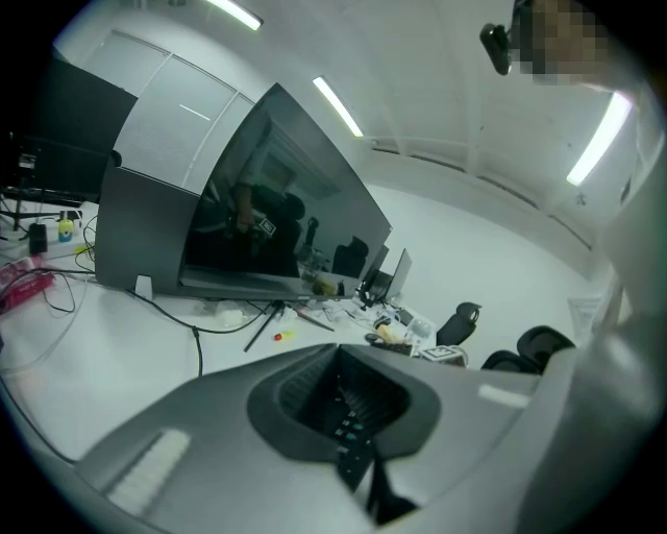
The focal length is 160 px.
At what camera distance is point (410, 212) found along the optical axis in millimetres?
2764

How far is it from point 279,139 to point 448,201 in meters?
3.30

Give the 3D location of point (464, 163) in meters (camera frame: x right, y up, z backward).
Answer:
(2.563, 2.078, -2.312)

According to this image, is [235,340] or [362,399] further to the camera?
[235,340]

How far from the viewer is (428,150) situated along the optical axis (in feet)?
8.62

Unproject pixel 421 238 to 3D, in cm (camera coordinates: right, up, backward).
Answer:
(150.9, 49.6, -259.7)

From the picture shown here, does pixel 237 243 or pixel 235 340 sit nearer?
pixel 237 243

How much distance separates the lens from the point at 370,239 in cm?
56.2

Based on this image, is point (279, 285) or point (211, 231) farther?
point (279, 285)

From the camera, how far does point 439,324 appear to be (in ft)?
7.33

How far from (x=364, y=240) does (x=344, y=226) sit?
138mm

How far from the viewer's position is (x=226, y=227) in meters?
0.21

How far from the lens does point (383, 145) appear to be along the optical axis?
3214mm

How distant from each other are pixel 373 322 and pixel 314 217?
0.65 m

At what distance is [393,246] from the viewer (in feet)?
9.17

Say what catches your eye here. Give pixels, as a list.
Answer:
- keys (354, 427)

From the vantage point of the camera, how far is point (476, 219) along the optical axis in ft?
7.20

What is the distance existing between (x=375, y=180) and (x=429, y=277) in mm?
2353
